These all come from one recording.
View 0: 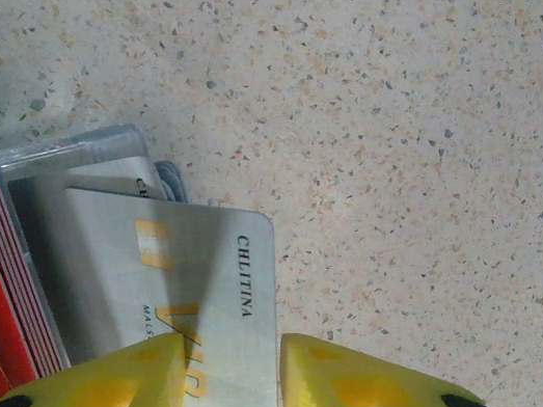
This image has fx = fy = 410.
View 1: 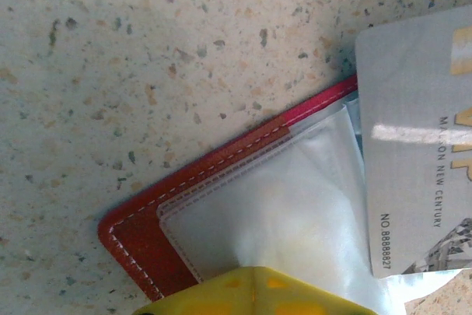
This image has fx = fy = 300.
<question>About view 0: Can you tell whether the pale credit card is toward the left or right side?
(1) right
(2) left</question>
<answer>(2)</answer>
